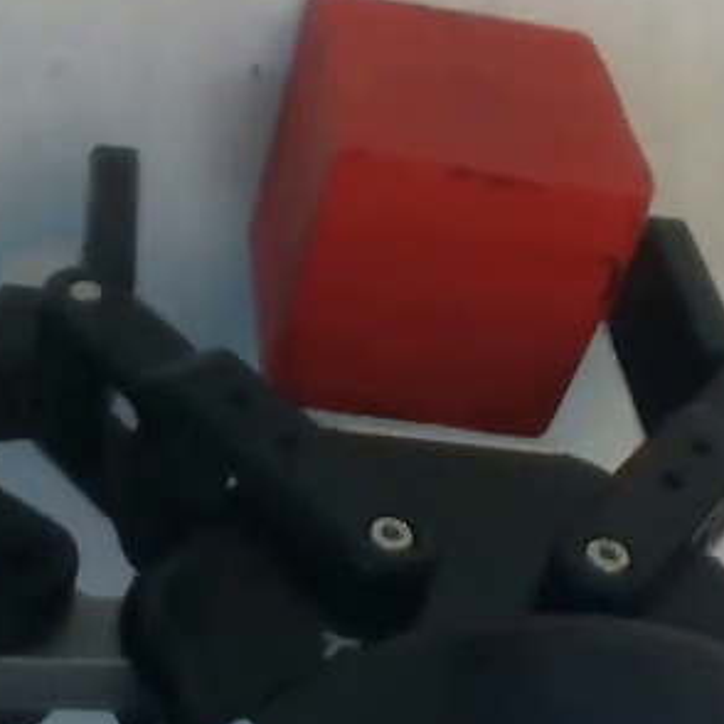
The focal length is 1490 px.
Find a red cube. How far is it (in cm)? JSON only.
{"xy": [446, 200], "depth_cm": 21.0}
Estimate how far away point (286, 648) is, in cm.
14.0
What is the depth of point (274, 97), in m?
0.260
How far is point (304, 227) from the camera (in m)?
0.220
